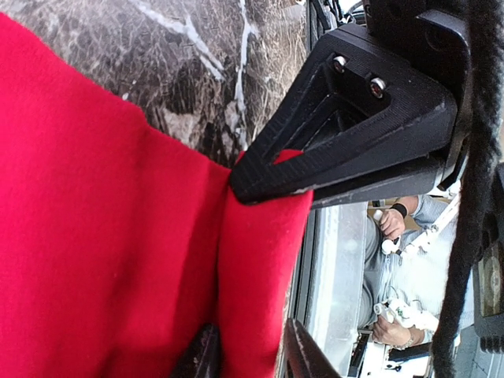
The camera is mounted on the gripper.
### In the wrist cam, what up/down offset separates the end effector's pointing axis from the red fabric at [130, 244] (inches)?
1.8 up

### I need to line up with the red fabric. How far sideways (inches)?
1.2 left

